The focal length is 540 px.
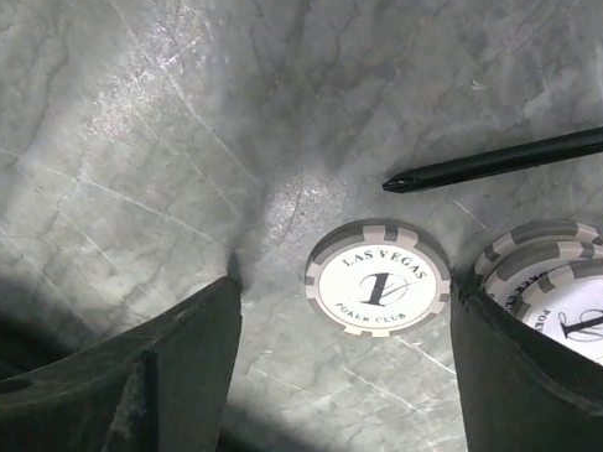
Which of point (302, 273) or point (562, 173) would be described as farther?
point (302, 273)

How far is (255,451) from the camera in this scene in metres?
0.210

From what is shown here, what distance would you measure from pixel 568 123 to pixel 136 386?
0.100m

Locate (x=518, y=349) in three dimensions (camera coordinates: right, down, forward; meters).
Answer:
(0.037, 0.021, 0.088)

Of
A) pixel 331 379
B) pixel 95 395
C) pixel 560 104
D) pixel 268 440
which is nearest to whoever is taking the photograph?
pixel 95 395

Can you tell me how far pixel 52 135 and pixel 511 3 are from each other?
105 mm

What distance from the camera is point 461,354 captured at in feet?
0.404

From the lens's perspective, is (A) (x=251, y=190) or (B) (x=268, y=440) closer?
(A) (x=251, y=190)

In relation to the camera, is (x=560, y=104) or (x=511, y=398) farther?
(x=560, y=104)

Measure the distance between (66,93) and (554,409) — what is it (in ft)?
0.374

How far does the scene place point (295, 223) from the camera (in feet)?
0.455

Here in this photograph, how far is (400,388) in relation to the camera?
0.178 metres

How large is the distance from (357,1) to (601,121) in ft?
0.196

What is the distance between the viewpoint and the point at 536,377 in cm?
7.6

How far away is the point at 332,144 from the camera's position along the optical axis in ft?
0.404

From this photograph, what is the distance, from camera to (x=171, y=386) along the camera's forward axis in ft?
0.321

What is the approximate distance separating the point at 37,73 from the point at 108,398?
78 mm

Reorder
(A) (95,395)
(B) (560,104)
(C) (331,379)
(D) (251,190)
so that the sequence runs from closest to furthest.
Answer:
(A) (95,395)
(B) (560,104)
(D) (251,190)
(C) (331,379)

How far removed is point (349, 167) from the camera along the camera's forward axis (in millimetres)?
127

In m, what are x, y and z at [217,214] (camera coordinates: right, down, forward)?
(-0.021, -0.003, 0.140)

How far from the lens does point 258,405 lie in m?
0.192

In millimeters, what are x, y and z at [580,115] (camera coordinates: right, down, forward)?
(61, -24, 111)

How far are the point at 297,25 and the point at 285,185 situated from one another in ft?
0.128
